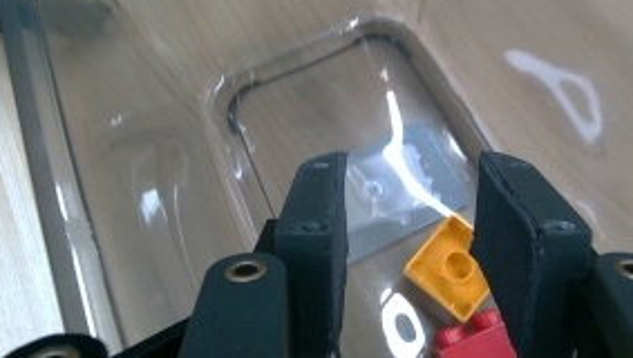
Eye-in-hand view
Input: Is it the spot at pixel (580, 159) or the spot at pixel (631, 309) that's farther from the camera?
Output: The more distant is the spot at pixel (580, 159).
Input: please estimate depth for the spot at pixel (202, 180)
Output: Estimated at 25.3 cm.
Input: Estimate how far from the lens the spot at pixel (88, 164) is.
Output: Its depth is about 26.6 cm.
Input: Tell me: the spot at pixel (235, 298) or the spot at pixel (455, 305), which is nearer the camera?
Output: Going with the spot at pixel (235, 298).
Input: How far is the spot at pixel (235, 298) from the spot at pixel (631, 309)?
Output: Straight line: 5.0 cm.
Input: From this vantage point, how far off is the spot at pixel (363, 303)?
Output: That's 21.7 cm.
